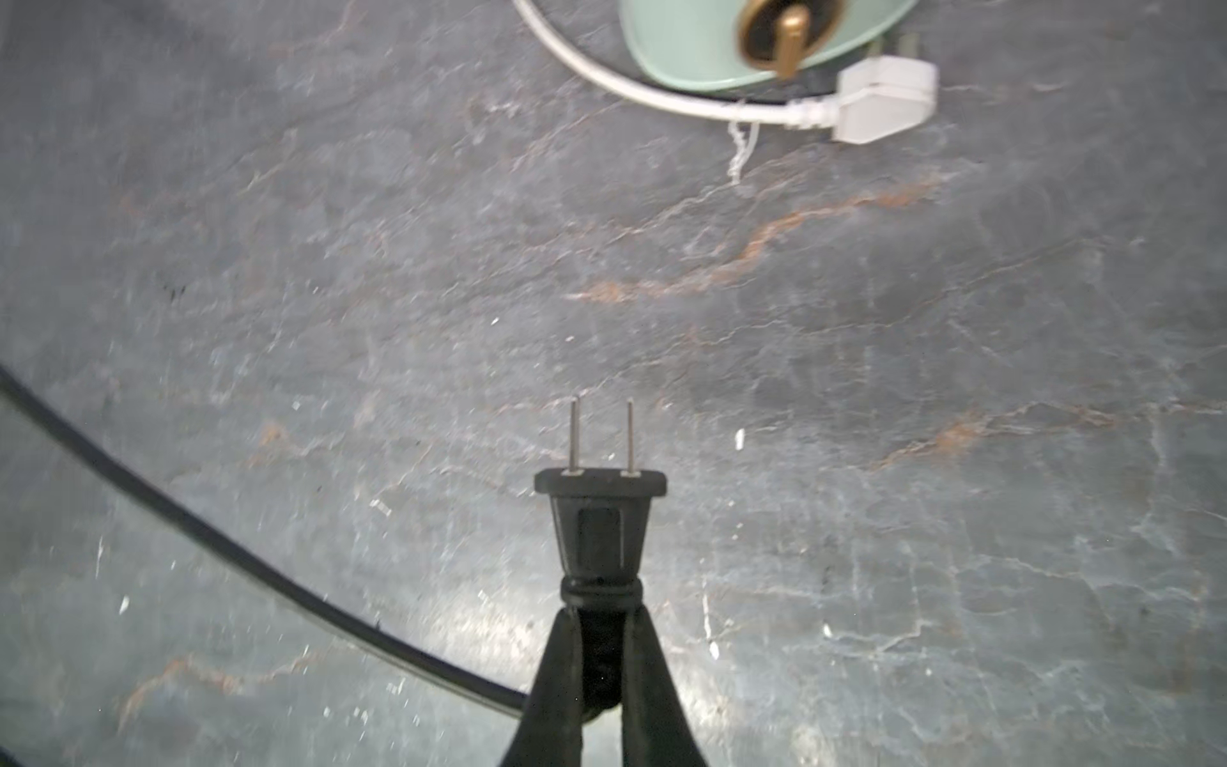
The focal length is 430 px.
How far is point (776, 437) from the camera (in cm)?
19.7
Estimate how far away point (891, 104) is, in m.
0.174
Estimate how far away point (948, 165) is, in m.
0.187
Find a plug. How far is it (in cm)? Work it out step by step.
Location: (888, 86)
Endpoints: (868, 56), (895, 133)
Apparent size = sqrt((895 - 868)^2 + (133 - 56)^2) = 82 px
Physical size: about 3.2 cm
Distance from the camera = focal length * physical size / apparent size = 430 * 3.2 / 82 = 16.8 cm
